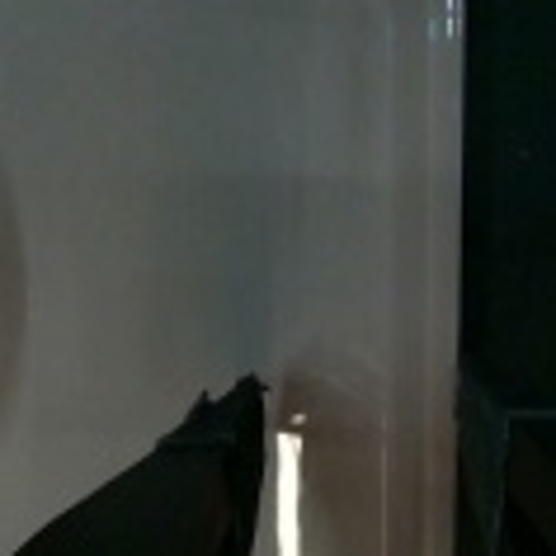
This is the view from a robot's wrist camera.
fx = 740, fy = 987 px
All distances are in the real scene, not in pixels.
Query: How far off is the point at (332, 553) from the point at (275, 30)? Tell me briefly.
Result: ~8.0cm
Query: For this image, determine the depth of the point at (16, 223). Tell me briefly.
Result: 14.9cm or so.
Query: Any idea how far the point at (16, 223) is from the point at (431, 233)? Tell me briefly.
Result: Straight line: 8.1cm.
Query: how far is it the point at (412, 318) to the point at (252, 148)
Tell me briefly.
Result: That's roughly 3.9cm.
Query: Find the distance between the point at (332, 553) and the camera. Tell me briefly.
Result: Looks like 15.4cm.
